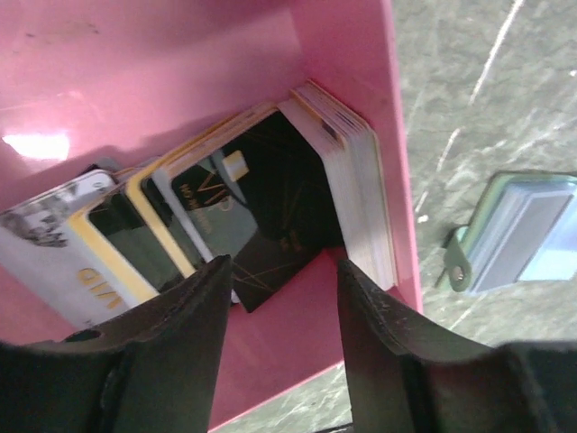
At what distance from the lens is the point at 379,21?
95mm

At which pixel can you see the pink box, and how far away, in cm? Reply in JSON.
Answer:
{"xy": [35, 144], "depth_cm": 14.3}

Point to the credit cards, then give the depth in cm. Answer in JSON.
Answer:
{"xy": [261, 216], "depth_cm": 17.3}

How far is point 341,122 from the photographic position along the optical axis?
13.3cm

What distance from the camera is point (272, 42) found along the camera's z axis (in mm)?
153

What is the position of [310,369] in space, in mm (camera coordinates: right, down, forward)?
(10, 68, 171)

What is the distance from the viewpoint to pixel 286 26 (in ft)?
0.497

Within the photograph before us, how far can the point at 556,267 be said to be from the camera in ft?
1.064

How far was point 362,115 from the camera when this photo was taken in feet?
0.424

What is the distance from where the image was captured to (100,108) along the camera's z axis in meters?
0.144

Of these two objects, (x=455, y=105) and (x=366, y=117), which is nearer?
(x=366, y=117)

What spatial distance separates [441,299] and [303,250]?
179 millimetres

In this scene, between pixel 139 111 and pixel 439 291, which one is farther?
pixel 439 291

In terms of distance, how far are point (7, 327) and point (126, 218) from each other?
2.24 inches

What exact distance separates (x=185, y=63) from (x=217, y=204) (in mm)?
54

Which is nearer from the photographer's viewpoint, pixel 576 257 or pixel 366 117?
pixel 366 117

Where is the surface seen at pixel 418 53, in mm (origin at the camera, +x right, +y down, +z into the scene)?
(62, -77, 182)

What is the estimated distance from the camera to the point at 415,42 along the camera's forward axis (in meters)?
0.178

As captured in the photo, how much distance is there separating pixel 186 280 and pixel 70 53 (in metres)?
0.086
